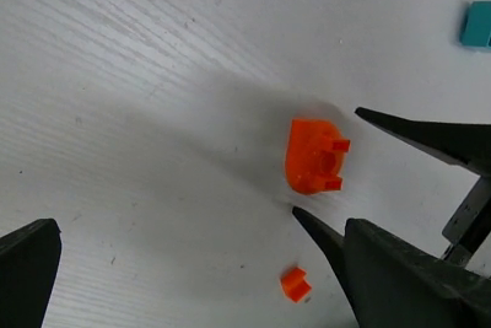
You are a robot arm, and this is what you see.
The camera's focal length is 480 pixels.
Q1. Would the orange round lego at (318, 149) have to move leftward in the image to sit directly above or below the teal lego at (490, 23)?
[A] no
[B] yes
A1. A

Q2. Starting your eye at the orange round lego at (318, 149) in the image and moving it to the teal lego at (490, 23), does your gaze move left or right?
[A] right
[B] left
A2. A

